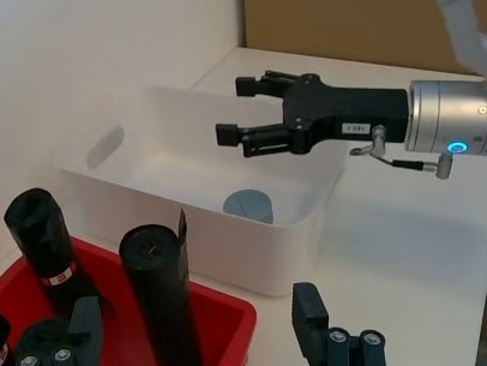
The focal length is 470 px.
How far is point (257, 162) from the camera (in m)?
0.618
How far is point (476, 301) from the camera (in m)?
0.458
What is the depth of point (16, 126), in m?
0.550
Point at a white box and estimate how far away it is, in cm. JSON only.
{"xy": [233, 259], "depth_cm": 46.0}
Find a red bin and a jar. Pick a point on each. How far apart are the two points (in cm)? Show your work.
Red bin: pixel (241, 315), depth ≈ 39.2 cm
Jar: pixel (247, 207), depth ≈ 47.4 cm
Difference across the image ≈ 8.2 cm
Depth difference = 47.4 - 39.2 = 8.2 cm
Straight-line distance = √(difference across the image² + depth difference²) = √(8.2² + 8.2²) = 11.6 cm
